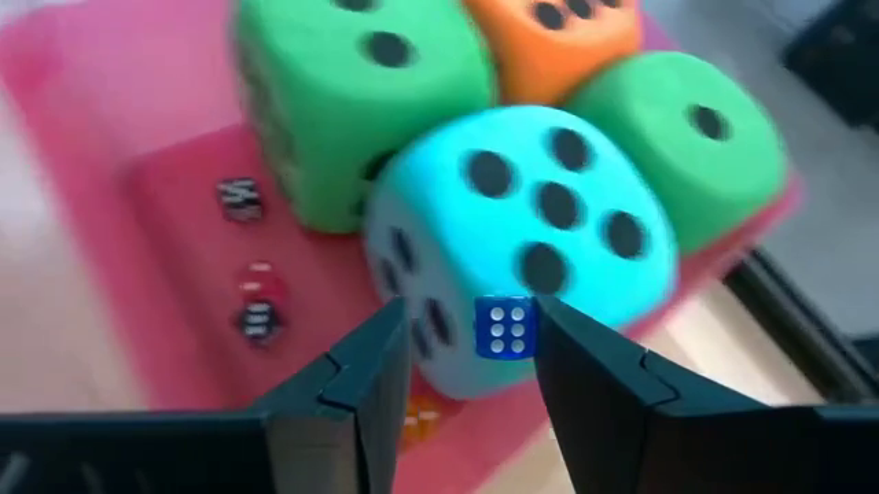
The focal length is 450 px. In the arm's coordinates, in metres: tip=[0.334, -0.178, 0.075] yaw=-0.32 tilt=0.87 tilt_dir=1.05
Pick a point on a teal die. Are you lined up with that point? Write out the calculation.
Teal die: pixel (529, 239)
Going straight down, the gripper lands at: (480, 321)
Offset right in the picture ≈ 0.017 m
Offset up in the picture ≈ 0.027 m
Picture right, in the arm's axes = (cos(yaw), sin(yaw)) = (cos(-0.32), sin(-0.32)) = (0.949, -0.315)
Picture up, in the arm's axes = (-sin(yaw), cos(yaw)) = (0.315, 0.949)
Move = offset right × picture right + offset up × picture up = 0.017 × (0.949, -0.315) + 0.027 × (0.315, 0.949) = (0.025, 0.020) m
New position = tip + move = (0.334, -0.178) + (0.025, 0.020) = (0.359, -0.158) m
Length of the move = √(0.025² + 0.020²) = 0.032 m
Lined up (within 0.02 m)? 0.032 ≥ 0.02, so no
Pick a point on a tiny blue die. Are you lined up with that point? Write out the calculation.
Tiny blue die: pixel (504, 327)
Going straight down, the gripper lands at: (480, 321)
Offset right in the picture ≈ 0.003 m
Offset up in the picture ≈ -0.003 m
Picture right, in the arm's axes = (cos(yaw), sin(yaw)) = (cos(-0.32), sin(-0.32)) = (0.949, -0.315)
Picture up, in the arm's axes = (-sin(yaw), cos(yaw)) = (0.315, 0.949)
Move = offset right × picture right + offset up × picture up = 0.003 × (0.949, -0.315) + (-0.003) × (0.315, 0.949) = (0.002, -0.004) m
New position = tip + move = (0.334, -0.178) + (0.002, -0.004) = (0.336, -0.182) m
Length of the move = √(0.002² + (-0.004)²) = 0.004 m
Lined up (within 0.02 m)? 0.004 < 0.02, so yes
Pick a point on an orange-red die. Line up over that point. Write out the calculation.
Orange-red die: pixel (570, 34)
Going straight down, the gripper lands at: (480, 321)
Offset right in the picture ≈ 0.042 m
Offset up in the picture ≈ 0.118 m
Picture right, in the arm's axes = (cos(yaw), sin(yaw)) = (cos(-0.32), sin(-0.32)) = (0.949, -0.315)
Picture up, in the arm's axes = (-sin(yaw), cos(yaw)) = (0.315, 0.949)
Move = offset right × picture right + offset up × picture up = 0.042 × (0.949, -0.315) + 0.118 × (0.315, 0.949) = (0.077, 0.099) m
New position = tip + move = (0.334, -0.178) + (0.077, 0.099) = (0.411, -0.079) m
Length of the move = √(0.077² + 0.099²) = 0.125 m
Lined up to begin with (within 0.02 m)? 0.125 ≥ 0.02, so no
